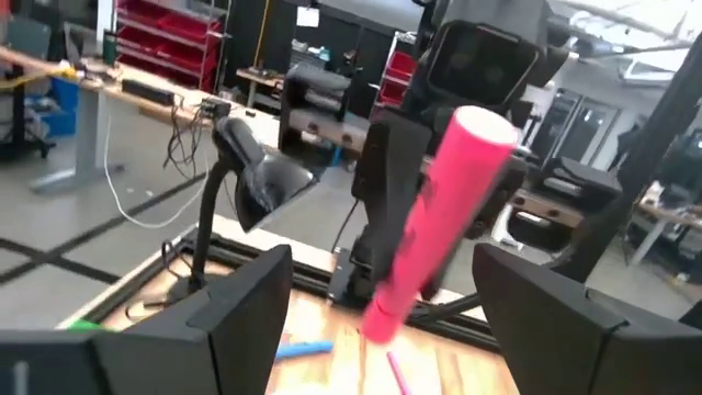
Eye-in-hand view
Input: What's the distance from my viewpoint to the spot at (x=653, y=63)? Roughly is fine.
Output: 4.29 m.
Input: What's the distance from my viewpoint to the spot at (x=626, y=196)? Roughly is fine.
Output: 0.59 m.
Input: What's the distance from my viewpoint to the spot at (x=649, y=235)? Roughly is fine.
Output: 4.59 m.
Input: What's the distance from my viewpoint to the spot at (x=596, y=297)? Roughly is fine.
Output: 0.07 m.
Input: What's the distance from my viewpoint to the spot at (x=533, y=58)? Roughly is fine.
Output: 0.16 m.
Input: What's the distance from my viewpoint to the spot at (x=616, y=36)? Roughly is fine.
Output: 4.26 m.
